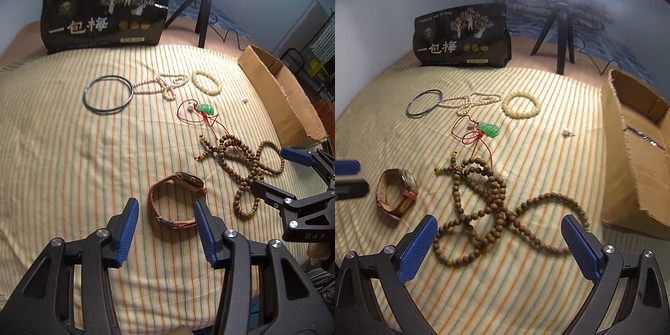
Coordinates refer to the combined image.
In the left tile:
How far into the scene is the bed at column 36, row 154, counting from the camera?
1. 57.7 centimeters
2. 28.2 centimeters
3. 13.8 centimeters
3
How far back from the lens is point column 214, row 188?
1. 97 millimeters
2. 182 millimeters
2
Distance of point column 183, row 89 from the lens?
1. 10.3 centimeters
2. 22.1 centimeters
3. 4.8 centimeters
2
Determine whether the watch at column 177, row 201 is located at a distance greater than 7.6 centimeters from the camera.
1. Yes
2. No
1
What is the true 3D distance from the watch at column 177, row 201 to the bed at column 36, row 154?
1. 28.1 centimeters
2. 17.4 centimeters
2
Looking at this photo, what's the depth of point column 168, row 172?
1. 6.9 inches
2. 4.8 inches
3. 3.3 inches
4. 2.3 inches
1
